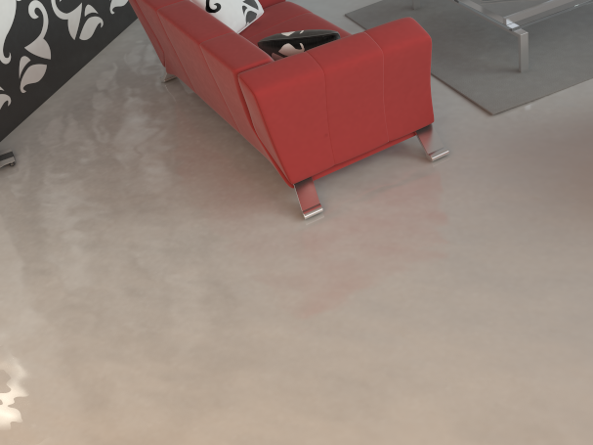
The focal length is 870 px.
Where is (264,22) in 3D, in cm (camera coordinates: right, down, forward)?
(-19, -116, 500)

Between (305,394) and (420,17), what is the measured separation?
3.15m

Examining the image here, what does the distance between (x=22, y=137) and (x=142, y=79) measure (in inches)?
34.3

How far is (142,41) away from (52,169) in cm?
161

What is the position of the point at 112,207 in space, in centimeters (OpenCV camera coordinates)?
(-95, -7, 441)

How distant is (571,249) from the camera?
3.64 m

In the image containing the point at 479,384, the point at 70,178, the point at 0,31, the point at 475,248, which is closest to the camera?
the point at 479,384

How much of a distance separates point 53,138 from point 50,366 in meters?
1.97

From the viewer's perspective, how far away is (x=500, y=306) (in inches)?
135

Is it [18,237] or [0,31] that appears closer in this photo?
[18,237]

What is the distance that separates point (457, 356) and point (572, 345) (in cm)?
40

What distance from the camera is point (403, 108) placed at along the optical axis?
13.7 ft

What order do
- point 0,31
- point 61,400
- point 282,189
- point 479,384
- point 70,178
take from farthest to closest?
point 0,31 → point 70,178 → point 282,189 → point 61,400 → point 479,384

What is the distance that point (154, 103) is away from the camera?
17.3 feet

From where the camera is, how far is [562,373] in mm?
3140

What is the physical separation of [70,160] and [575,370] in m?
2.97

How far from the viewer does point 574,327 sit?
3.30m

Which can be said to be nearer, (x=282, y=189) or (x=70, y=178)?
(x=282, y=189)

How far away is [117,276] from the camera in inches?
156

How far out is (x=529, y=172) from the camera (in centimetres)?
410

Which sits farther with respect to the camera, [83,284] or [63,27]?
[63,27]

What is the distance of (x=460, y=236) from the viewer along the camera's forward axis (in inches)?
150

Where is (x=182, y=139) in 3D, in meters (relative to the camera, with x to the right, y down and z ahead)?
(-0.65, -0.47, 4.86)
